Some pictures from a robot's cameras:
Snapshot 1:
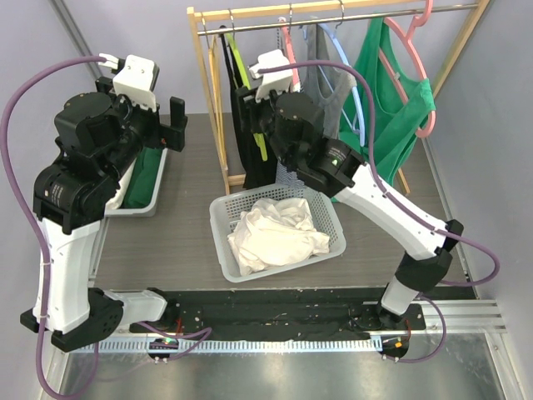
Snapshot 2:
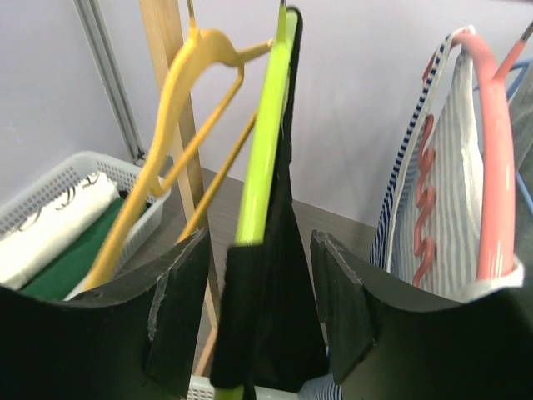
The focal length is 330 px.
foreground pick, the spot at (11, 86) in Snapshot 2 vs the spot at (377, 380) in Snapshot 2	The spot at (377, 380) in Snapshot 2.
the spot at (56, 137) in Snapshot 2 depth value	67.6 centimetres.
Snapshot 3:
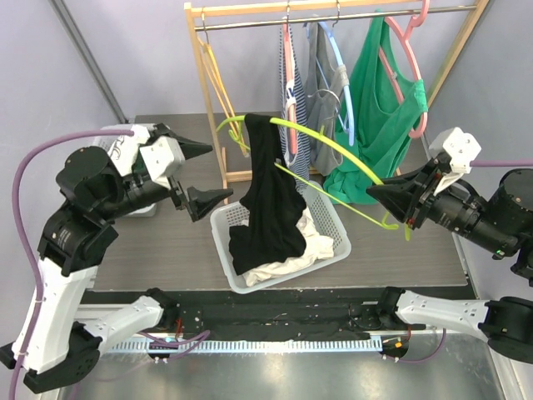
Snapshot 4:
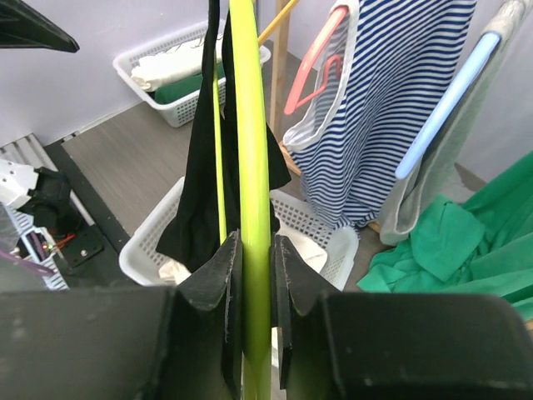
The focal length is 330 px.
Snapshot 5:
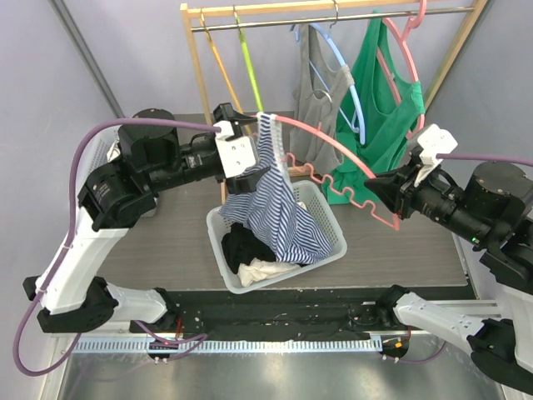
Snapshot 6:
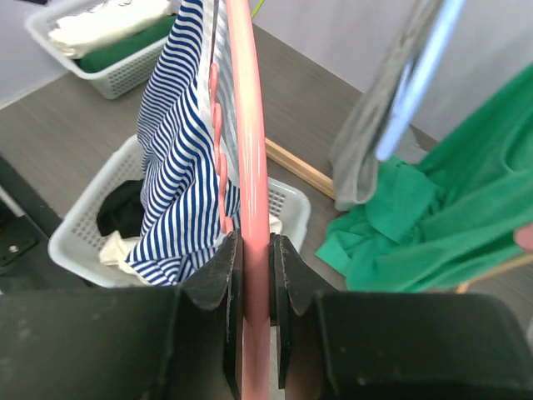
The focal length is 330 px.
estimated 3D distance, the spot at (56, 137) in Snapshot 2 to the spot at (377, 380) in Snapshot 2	78.4 centimetres.
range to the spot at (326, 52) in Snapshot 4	31.0 centimetres.
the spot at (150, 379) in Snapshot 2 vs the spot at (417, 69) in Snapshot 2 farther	The spot at (417, 69) in Snapshot 2.
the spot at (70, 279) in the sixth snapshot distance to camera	55.8 centimetres.
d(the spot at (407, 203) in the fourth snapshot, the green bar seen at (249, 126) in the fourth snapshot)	37.7 centimetres.
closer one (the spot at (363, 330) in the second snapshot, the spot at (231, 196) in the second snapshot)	The spot at (363, 330) in the second snapshot.
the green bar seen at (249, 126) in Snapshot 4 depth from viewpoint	12.3 centimetres.
